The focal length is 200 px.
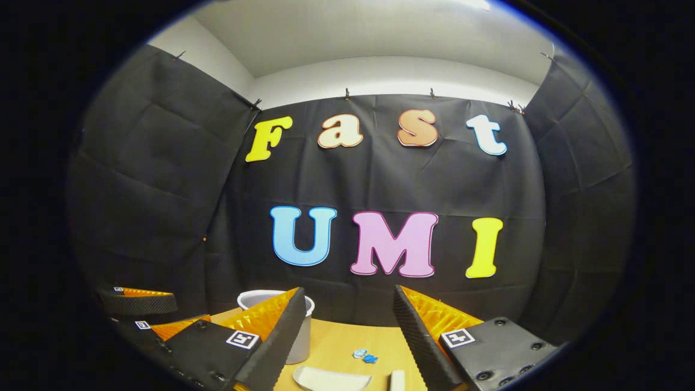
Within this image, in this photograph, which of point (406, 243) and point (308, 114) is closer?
point (406, 243)

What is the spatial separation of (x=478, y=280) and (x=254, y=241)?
1127 millimetres

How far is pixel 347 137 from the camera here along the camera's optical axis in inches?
37.82

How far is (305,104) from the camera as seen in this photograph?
1.105 meters

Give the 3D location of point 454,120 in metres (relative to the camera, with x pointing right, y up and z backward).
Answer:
(0.580, 0.473, -0.861)

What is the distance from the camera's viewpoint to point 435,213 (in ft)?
2.500

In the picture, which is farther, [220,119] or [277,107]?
[277,107]

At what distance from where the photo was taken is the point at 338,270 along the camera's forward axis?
79.0 centimetres

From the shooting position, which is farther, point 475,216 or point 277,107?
point 277,107

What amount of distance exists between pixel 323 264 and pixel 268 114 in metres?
1.137

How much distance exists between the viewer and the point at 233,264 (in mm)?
889

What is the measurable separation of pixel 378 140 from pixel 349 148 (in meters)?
0.150

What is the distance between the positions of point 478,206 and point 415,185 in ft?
1.057

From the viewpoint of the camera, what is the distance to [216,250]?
2.768 feet

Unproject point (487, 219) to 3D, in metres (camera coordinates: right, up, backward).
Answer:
(0.632, -0.111, -0.695)

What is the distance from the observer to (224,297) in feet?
2.561

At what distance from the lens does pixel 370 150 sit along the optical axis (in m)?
0.909
